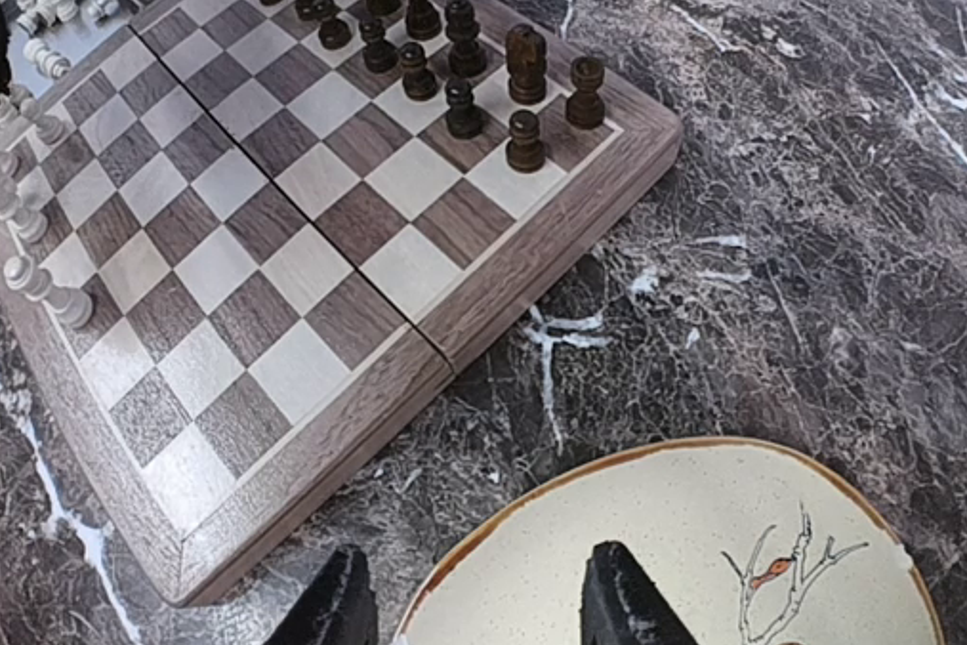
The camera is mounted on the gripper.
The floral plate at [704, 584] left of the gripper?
No.
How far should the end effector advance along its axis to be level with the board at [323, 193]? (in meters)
About 0.189 meters.
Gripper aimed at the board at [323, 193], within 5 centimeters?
No.
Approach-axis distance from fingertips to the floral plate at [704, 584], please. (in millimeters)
About 66 millimeters.
